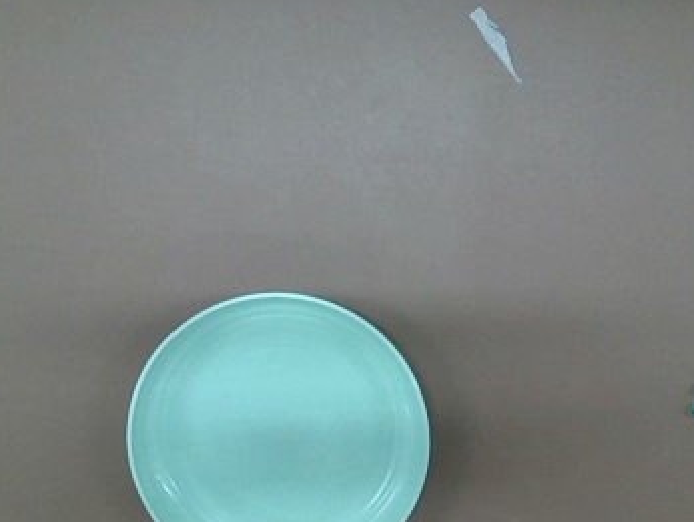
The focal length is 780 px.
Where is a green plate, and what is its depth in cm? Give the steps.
Location: (277, 416)
Endpoints: (129, 439), (428, 439)
Apparent size = 428 - 129 = 299 px
True size ~ 19.6 cm
Distance from the camera = focal length * true size / apparent size = 780 * 19.6 / 299 = 51.1 cm
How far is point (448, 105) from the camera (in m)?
0.503
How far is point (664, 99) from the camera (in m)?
0.501
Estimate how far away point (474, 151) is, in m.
0.507
